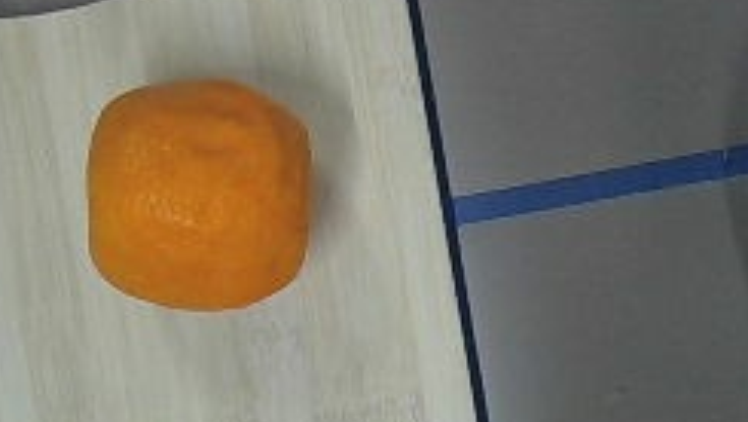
The breadth of the orange is about 0.067 m.
